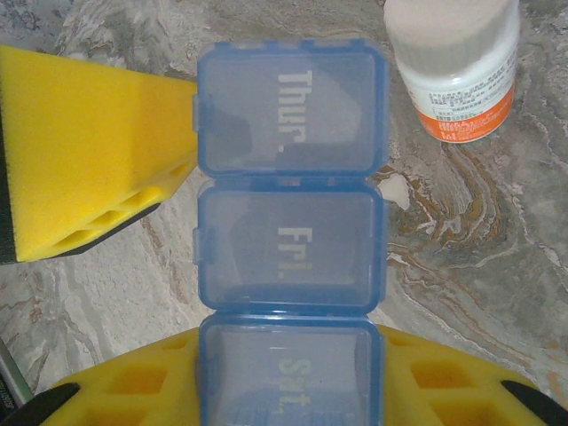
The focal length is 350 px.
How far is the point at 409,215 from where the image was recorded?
185mm

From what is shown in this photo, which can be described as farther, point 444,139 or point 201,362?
point 444,139

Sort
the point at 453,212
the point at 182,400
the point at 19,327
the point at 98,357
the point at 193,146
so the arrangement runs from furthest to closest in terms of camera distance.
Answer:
the point at 19,327 → the point at 98,357 → the point at 453,212 → the point at 193,146 → the point at 182,400

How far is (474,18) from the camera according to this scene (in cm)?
10.6

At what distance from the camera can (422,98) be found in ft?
0.482

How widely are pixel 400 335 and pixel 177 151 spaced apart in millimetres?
70

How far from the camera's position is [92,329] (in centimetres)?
29.9

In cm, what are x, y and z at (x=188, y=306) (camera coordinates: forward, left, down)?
(25.0, 7.0, 6.7)

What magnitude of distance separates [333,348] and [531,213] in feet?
0.449

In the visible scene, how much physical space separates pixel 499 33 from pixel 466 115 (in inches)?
1.68

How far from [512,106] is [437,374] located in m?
0.155

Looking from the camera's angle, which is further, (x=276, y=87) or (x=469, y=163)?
(x=469, y=163)

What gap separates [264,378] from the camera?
0.072 meters

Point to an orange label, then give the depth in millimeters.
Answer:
(465, 126), 158 millimeters

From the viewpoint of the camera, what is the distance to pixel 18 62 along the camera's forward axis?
3.41 inches

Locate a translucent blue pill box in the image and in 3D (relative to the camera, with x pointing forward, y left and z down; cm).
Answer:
[292,232], at (7.1, -0.1, 0.4)

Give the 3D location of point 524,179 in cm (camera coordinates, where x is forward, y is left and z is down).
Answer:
(16.1, -11.2, -1.6)

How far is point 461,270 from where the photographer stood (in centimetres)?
16.7

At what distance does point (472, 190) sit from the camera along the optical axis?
0.172m
